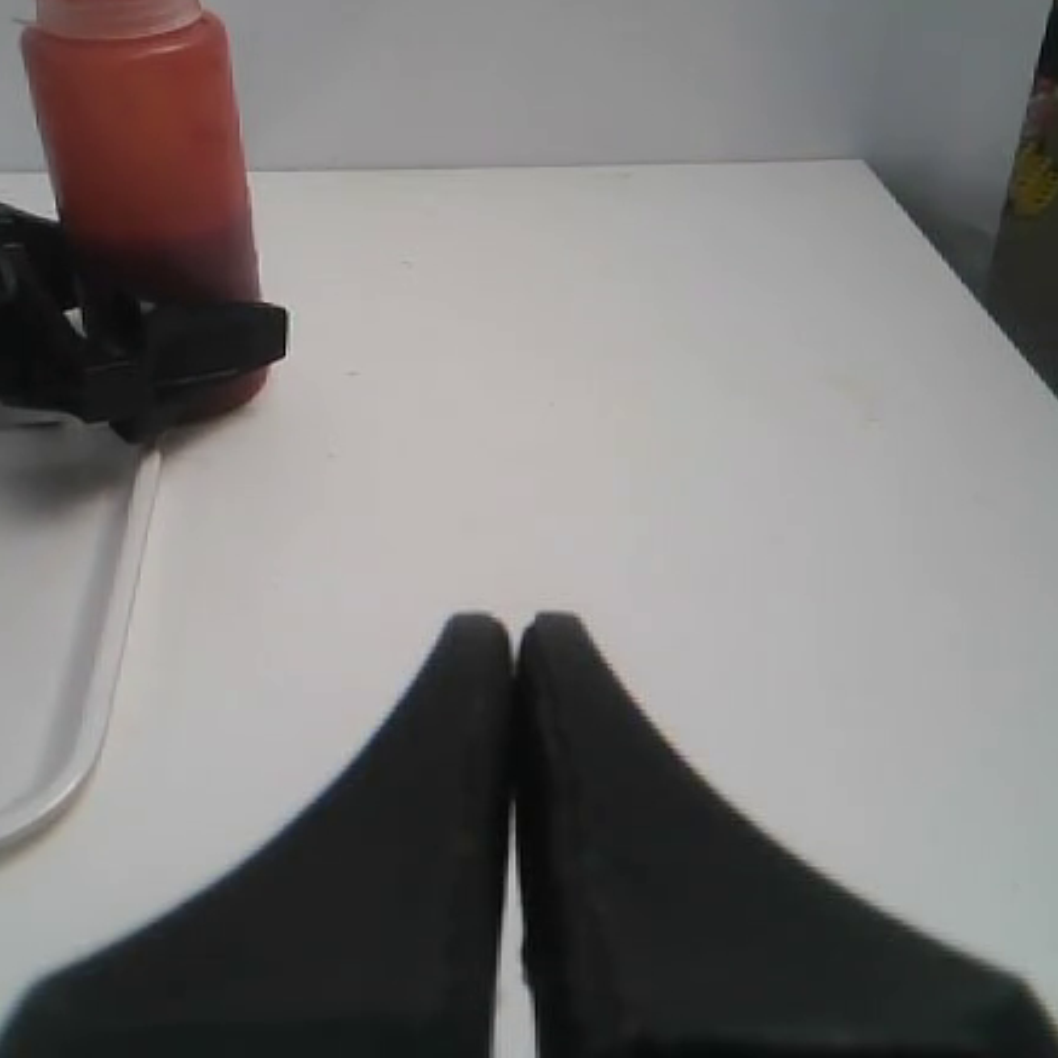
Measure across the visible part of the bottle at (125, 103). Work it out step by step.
Real size ≈ 6.9 cm
Opposite edges: (38, 116), (234, 88)
Apparent size = sqrt((234 - 38)^2 + (116 - 88)^2) = 198 px
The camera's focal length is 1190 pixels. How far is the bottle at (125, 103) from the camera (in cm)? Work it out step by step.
Depth = focal length * real size / apparent size = 1190 * 6.9 / 198 = 41.5 cm
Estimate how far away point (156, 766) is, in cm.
33.3
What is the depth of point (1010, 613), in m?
0.387
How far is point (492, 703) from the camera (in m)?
0.096
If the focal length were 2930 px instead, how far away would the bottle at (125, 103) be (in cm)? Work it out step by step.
Depth = focal length * real size / apparent size = 2930 * 6.9 / 198 = 102.1 cm
